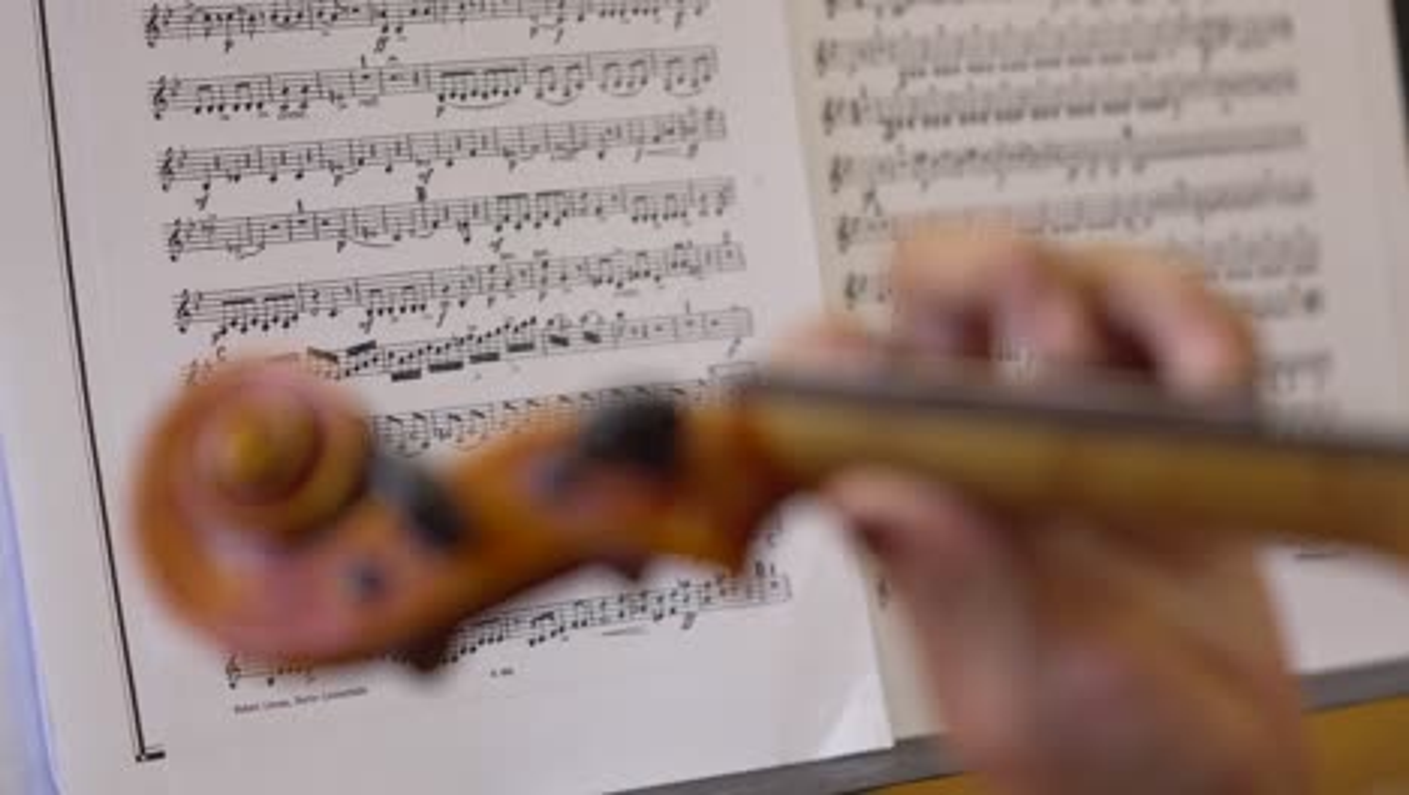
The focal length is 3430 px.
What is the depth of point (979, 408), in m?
0.54
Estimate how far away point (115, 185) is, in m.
0.80
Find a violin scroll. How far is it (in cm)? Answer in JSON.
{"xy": [407, 528], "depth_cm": 55.8}
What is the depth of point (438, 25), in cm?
83.1
